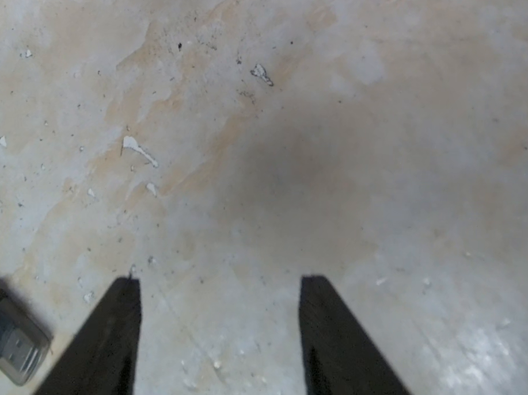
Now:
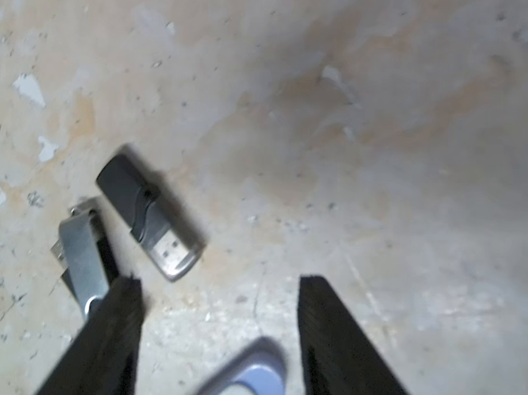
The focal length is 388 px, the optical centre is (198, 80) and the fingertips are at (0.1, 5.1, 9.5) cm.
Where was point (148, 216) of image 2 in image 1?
out of view
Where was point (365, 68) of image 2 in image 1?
[154, 129]
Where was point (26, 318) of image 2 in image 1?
out of view
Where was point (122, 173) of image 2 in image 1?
out of view
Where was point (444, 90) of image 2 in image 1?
[214, 130]
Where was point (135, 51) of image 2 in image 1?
out of view
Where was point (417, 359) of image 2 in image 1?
[247, 387]
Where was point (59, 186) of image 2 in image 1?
out of view
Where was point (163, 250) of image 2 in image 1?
[10, 355]
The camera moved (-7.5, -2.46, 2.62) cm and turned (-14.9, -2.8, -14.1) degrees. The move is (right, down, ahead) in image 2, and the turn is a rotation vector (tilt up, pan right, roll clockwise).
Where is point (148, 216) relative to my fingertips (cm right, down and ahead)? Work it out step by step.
In image 1: out of view, so can't triangulate
Depth ≈ 16.4 cm
Right of the camera ≈ -2.1 cm
Down from the camera ≈ 5.4 cm
From the fingertips = (right, down, depth) − fingertips = (-2.1, 5.4, 16.4) − (0.1, 5.1, 9.5) = (-2.2, 0.3, 6.9) cm
Would closing now pinch that exact spot? no
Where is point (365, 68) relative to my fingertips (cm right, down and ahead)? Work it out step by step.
In image 1: (154, 129)
Lens distortion: small
Without the rotation = (154, 129) rotated by (14.9, 2.8, 14.1) degrees = (175, 19)
Parallax in x = 175 − 365 = -190 px
Pixels from centre = 175 − 198 = -23 px
Depth = (focal length × move right − pixels from centre × move ahead) ÷ parallax = (388 × (-7.5) − (-23) × 2.62) ÷ (-190) = (-2910 − (-60.26)) ÷ (-190) = -2849.74 ÷ (-190) = 15.0 cm
Right of the camera = (x − centre x) × depth ÷ focal length = (365 − 198) × 15.0 ÷ 388 = 6.5 cm
Down from the camera = (y − centre y) × depth ÷ focal length = (68 − 80) × 15.0 ÷ 388 = -0.5 cm
From the fingertips = (right, down, depth) − fingertips = (6.5, -0.5, 15.0) − (0.1, 5.1, 9.5) = (6.4, -5.6, 5.5) cm
Would closing now pinch that exact spot? no
